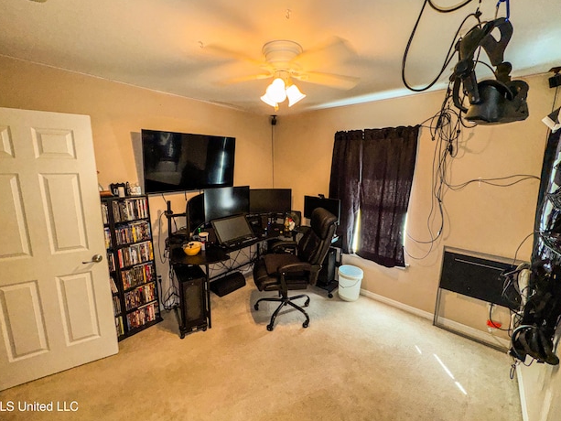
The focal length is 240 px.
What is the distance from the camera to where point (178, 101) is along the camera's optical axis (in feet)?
8.83

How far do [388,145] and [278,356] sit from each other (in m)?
2.45

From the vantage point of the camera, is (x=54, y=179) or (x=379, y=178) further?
(x=379, y=178)

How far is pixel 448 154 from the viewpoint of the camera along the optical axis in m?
2.38

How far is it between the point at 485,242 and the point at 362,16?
89.9 inches

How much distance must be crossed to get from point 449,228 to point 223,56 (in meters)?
2.63

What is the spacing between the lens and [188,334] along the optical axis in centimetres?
236

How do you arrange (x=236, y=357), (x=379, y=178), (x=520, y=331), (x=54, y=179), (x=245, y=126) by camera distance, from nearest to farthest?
(x=520, y=331) → (x=54, y=179) → (x=236, y=357) → (x=379, y=178) → (x=245, y=126)

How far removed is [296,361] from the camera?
6.76 ft

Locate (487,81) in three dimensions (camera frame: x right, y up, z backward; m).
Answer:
(0.79, 0.49, -0.89)

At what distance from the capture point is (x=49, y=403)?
5.54ft

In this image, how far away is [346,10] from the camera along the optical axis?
3.79ft

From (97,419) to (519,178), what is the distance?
3718 millimetres

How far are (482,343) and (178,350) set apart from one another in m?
2.88

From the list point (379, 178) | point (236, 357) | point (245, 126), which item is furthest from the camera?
point (245, 126)

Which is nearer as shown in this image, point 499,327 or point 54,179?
point 54,179

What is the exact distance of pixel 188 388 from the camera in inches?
70.8

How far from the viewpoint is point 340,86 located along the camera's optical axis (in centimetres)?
206

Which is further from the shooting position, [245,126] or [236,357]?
[245,126]

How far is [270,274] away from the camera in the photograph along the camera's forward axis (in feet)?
8.08

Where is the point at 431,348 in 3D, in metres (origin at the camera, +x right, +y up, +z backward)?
(1.42, -1.29, -2.24)

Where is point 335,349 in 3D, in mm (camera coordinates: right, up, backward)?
(508, -1276, -2200)

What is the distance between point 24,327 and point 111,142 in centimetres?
163
